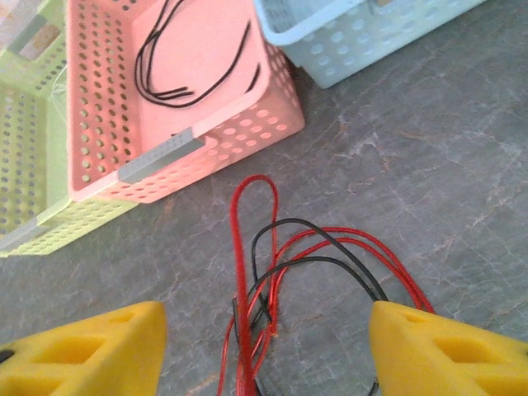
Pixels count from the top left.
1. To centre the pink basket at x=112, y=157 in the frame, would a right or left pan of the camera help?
left
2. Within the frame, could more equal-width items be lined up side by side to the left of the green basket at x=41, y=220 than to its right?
no
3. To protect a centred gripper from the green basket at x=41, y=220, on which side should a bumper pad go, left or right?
left
